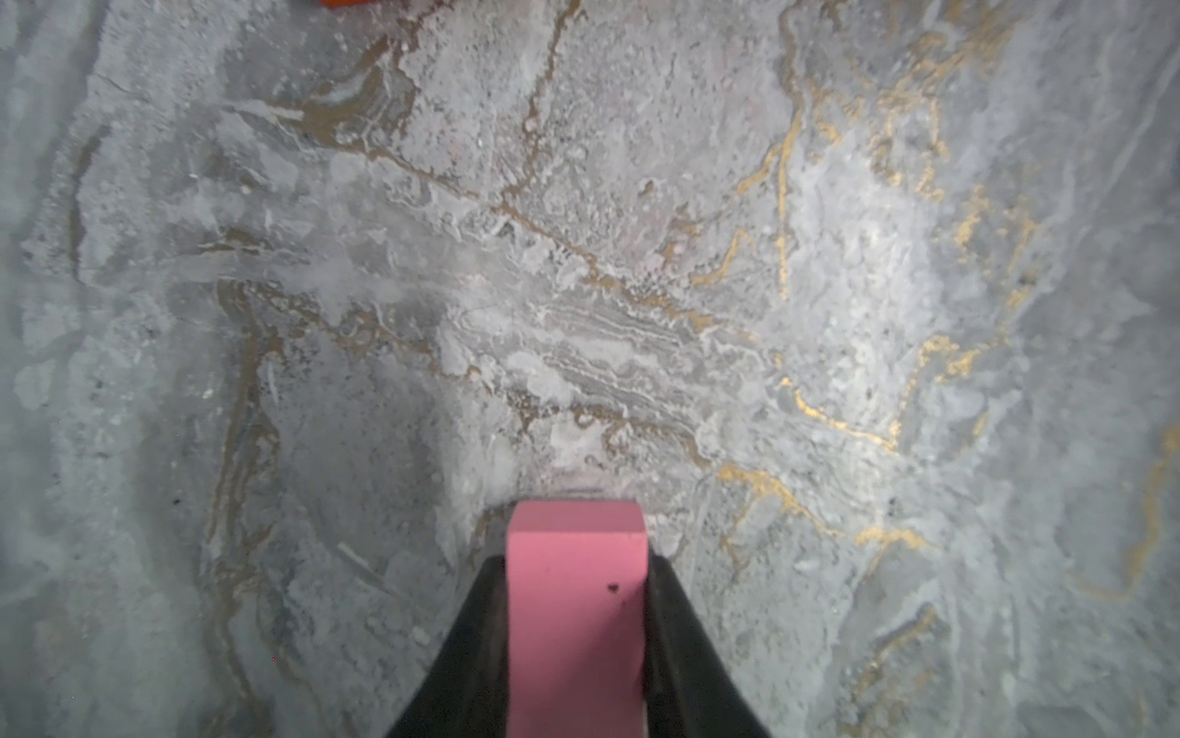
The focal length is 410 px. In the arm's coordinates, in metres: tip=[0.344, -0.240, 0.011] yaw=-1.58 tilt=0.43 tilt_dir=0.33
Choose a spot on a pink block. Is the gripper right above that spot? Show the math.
Pink block: at (574, 606)
Where the gripper would land: (581, 582)
Error right in the picture ≈ 0.001 m
Error up in the picture ≈ 0.004 m
Picture right, in the arm's axes = (cos(yaw), sin(yaw)) = (cos(-1.58), sin(-1.58)) = (-0.009, -1.000)
Picture up, in the arm's axes = (-sin(yaw), cos(yaw)) = (1.000, -0.009)
Move = error right * picture right + error up * picture up = 0.001 * (-0.009, -1.000) + 0.004 * (1.000, -0.009) = (0.004, -0.001) m
Goal = tip + move = (0.344, -0.240) + (0.004, -0.001) = (0.348, -0.241) m
Distance to move = sqrt(0.004^2 + (-0.001)^2) = 0.004 m
Lined up (within 0.02 m)? 0.004 < 0.02, so yes
